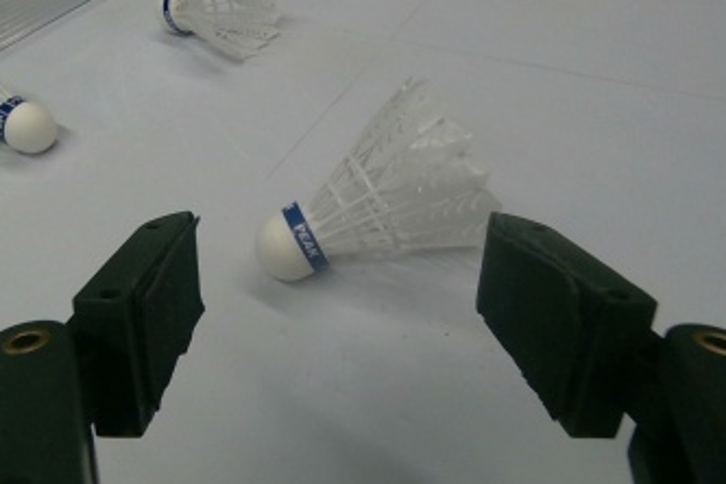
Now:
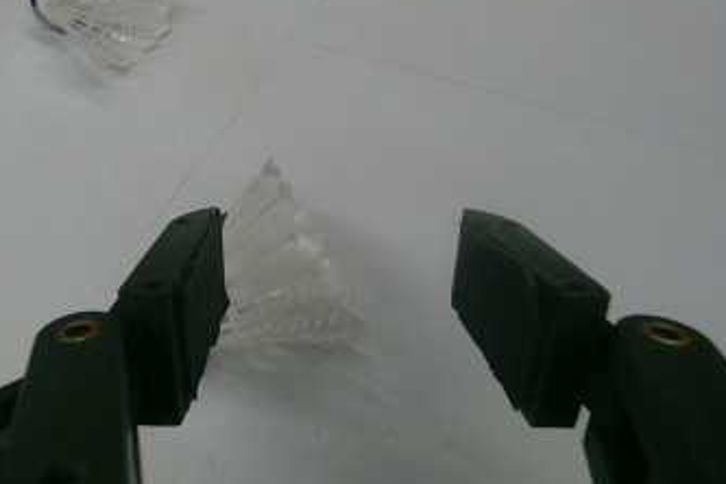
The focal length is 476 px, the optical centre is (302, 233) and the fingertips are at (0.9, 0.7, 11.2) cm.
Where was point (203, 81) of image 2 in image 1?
[312, 69]
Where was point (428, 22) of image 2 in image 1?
[514, 25]
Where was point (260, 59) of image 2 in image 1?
[362, 54]
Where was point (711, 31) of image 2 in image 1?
out of view
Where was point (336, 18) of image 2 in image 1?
[429, 23]
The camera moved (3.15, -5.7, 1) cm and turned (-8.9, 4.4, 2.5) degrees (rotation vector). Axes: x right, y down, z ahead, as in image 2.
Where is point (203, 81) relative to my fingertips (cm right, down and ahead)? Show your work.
Same point in image 1: (312, 69)
Lens distortion: small
Without the rotation = (312, 69) rotated by (8.9, -4.4, -2.5) degrees = (265, -19)
Disparity in y = -19 - 81 = -100 px
Pixels from centre = -19 - 233 = -252 px
Depth = (focal length · move down - pixels from centre · move ahead) / disparity = (476 · (-5.7) - (-252) · 1) / (-100) = (-2713.2 - (-252)) / (-100) = -2461.2 / (-100) = 24.6 cm
Right of the camera = (x - centre x) · depth / focal length = (203 - 302) · 24.6 / 476 = -5.1 cm
Down from the camera = (y - centre y) · depth / focal length = (81 - 233) · 24.6 / 476 = -7.9 cm
From the fingertips = (right, down, depth) - fingertips = (-5.1, -7.9, 24.6) - (0.9, 0.7, 11.2) = (-6.0, -8.6, 13.4) cm
Between the fingers? no
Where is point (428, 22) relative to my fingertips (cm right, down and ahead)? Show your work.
Same point in image 1: (514, 25)
Lens distortion: small
Without the rotation = (514, 25) rotated by (8.9, -4.4, -2.5) degrees = (476, -71)
Disparity in y = -71 - 22 = -93 px
Pixels from centre = -71 - 233 = -304 px
Depth = (focal length · move down - pixels from centre · move ahead) / disparity = (476 · (-5.7) - (-304) · 1) / (-93) = (-2713.2 - (-304)) / (-93) = -2409.2 / (-93) = 25.9 cm
Right of the camera = (x - centre x) · depth / focal length = (428 - 302) · 25.9 / 476 = 6.9 cm
Down from the camera = (y - centre y) · depth / focal length = (22 - 233) · 25.9 / 476 = -11.5 cm
From the fingertips = (right, down, depth) - fingertips = (6.9, -11.5, 25.9) - (0.9, 0.7, 11.2) = (6.0, -12.2, 14.7) cm
Between the fingers? no
